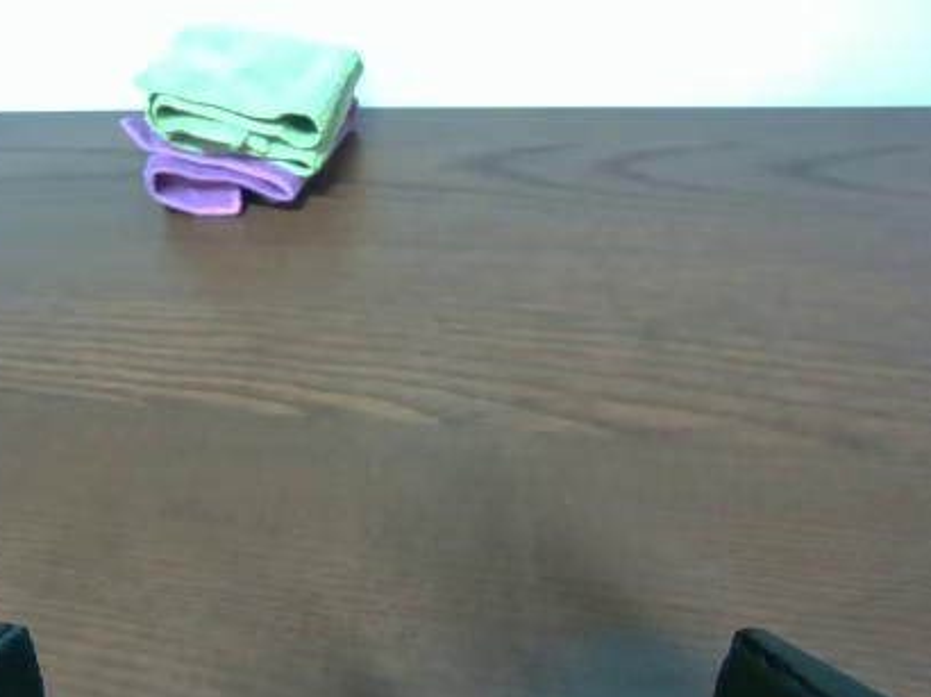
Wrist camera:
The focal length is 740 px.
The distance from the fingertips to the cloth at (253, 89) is 433 mm.
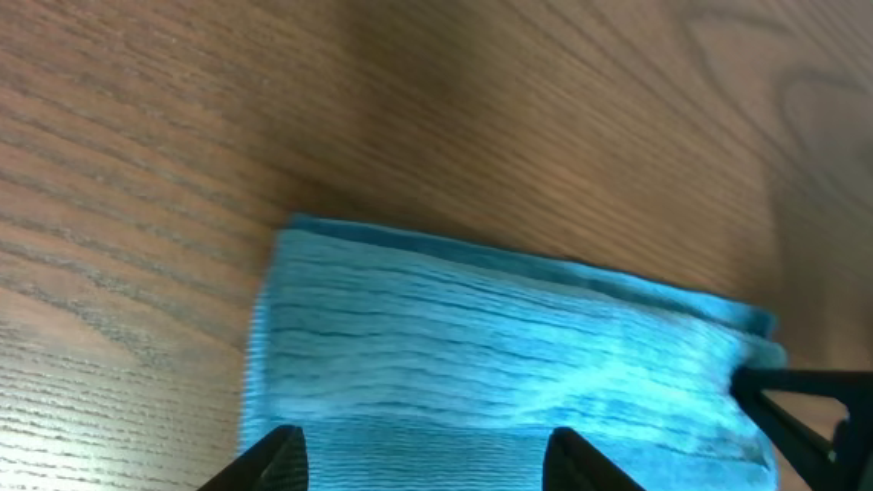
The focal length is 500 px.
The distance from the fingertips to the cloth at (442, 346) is 117 mm.
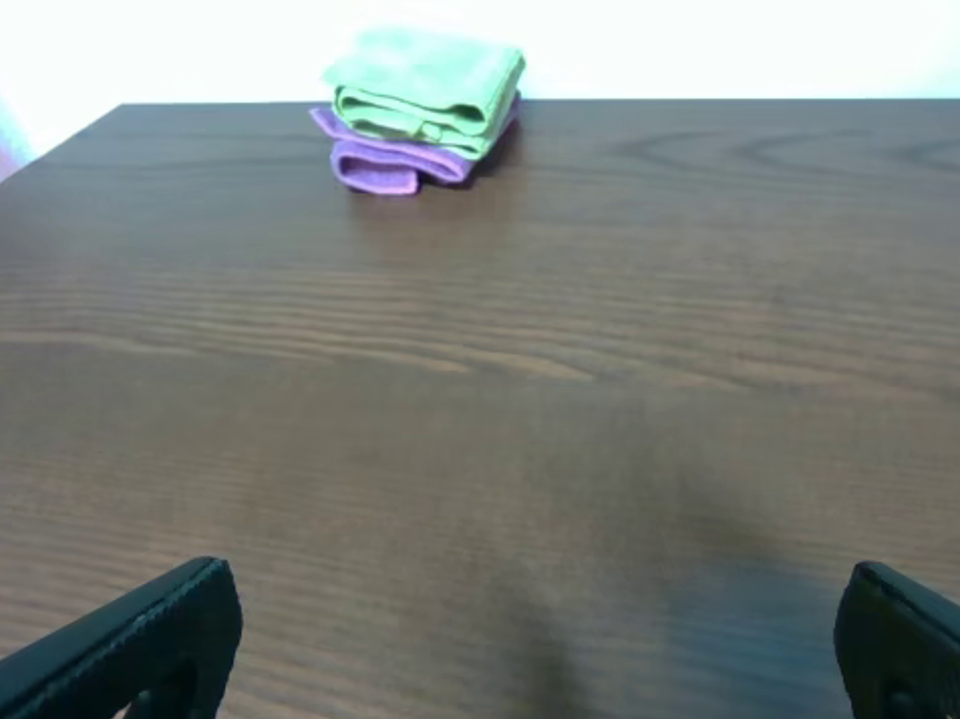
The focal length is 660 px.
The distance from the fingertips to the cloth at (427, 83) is 433 mm.
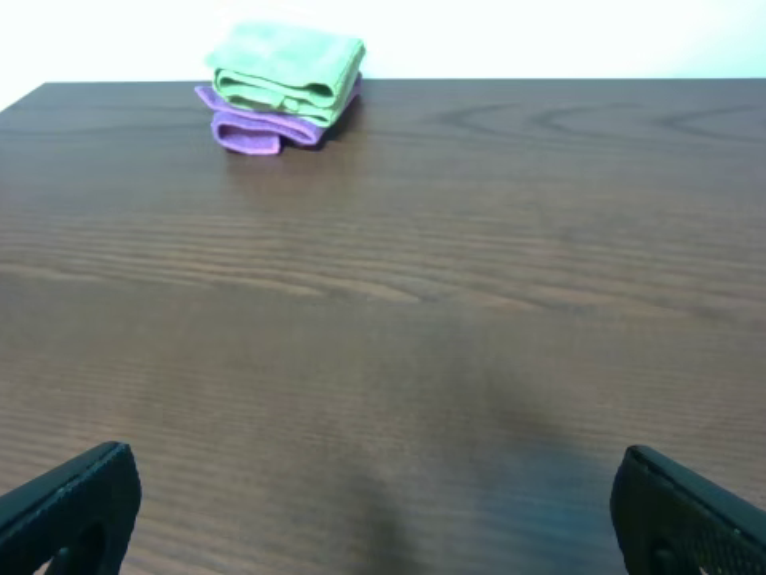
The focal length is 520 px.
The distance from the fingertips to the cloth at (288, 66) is 433 mm.
